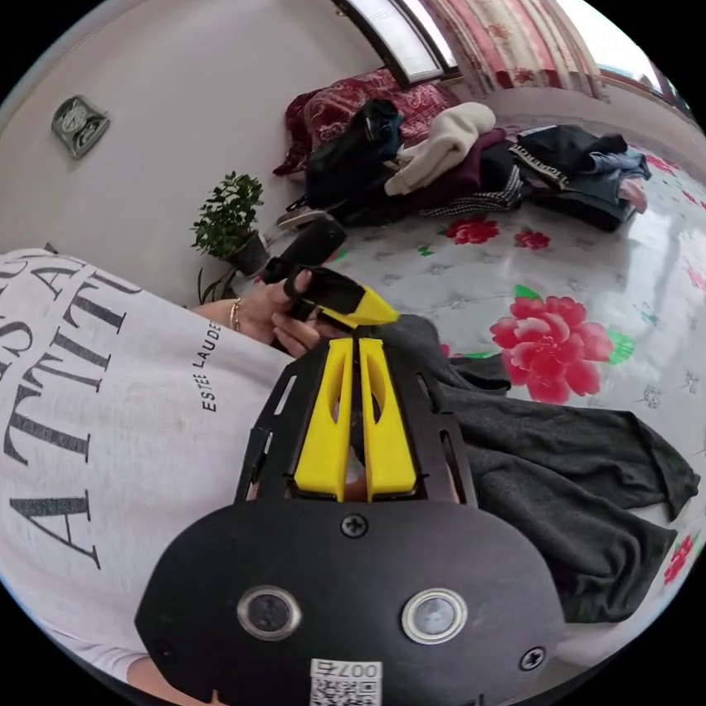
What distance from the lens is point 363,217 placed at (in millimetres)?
707

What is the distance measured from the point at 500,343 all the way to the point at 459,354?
6.9cm

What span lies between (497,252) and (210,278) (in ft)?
4.585

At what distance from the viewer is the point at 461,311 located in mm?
386

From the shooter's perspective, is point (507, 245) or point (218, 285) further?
point (218, 285)

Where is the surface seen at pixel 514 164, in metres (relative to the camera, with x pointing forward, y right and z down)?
(0.382, 0.416, -0.469)

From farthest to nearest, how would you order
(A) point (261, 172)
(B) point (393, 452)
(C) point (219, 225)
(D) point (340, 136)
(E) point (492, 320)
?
(A) point (261, 172)
(C) point (219, 225)
(D) point (340, 136)
(E) point (492, 320)
(B) point (393, 452)

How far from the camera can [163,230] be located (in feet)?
3.009

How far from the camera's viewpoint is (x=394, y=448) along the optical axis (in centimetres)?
6.8

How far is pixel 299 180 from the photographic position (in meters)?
1.137

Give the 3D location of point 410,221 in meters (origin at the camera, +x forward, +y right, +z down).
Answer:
(0.627, 0.176, -0.395)

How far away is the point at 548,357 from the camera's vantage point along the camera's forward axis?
0.880 feet

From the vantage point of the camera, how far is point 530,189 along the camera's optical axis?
39.4 cm

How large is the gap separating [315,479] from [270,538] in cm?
2.2

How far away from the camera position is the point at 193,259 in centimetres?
108.2

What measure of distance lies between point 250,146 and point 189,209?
0.514 m

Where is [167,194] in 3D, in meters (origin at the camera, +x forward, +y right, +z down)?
(0.835, -1.014, -0.859)

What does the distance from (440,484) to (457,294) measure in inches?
16.58

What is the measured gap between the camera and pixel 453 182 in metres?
0.434

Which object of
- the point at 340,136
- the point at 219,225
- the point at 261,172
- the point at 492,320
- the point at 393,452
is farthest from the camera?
the point at 261,172

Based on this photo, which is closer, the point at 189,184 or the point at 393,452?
the point at 393,452

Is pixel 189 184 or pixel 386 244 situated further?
pixel 189 184

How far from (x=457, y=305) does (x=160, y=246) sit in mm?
1471
